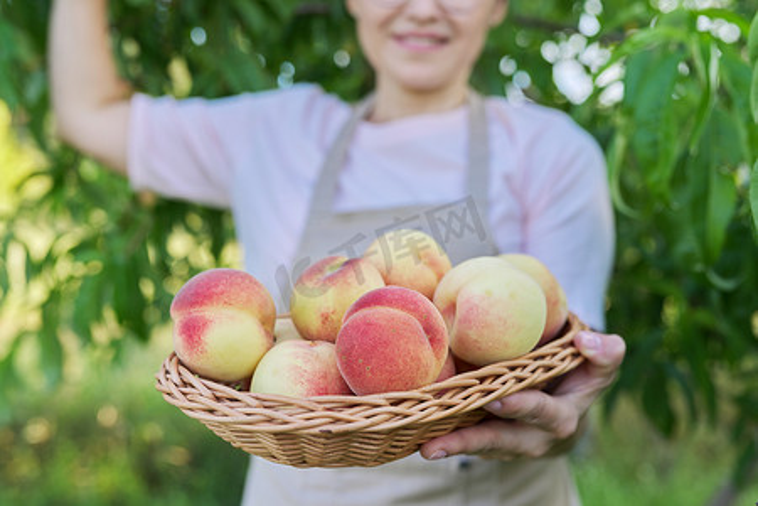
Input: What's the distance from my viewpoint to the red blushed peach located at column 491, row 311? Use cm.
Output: 90.6 centimetres.
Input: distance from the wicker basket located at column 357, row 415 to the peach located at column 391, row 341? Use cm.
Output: 5.9 centimetres.
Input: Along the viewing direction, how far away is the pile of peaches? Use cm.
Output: 87.2 centimetres.
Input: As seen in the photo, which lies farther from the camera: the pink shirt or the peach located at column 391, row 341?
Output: The pink shirt.
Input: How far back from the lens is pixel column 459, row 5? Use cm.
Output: 120.0 centimetres.
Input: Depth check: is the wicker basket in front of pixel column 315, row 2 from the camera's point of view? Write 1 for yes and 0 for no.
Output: 1
